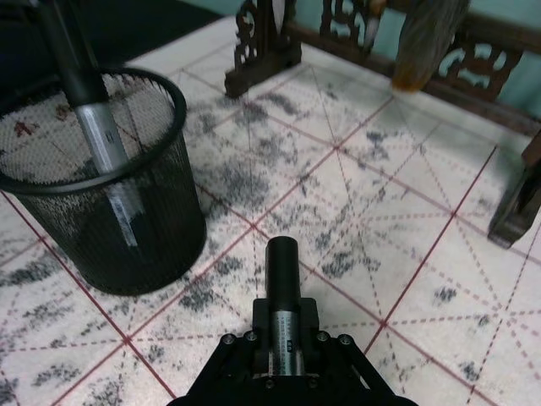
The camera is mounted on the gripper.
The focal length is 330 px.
Along the camera's viewing axis, the pen holder near (111,212) is 14.0 cm out.
The camera is separated from the spot at (481,15) by 19.4 cm.
The camera sees the spot at (264,52) at a depth of 31.4 cm.
Taking depth into account, the marker near (283,263) and the pen holder near (111,212) are 8.0 cm apart.
The distance between the lens and the spot at (79,103) is 15.8 cm.
In the real scene, the spot at (259,238) and the spot at (232,101) are separated by 15.8 cm, point to point.
The distance from the camera to the marker near (283,263) is 16.0 cm.
